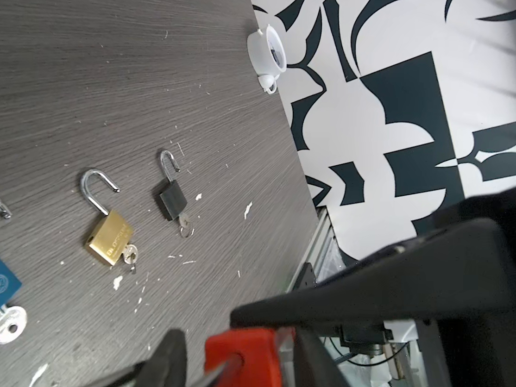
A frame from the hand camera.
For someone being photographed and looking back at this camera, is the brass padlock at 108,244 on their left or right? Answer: Right.
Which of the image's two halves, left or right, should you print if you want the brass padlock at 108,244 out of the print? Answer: Right.
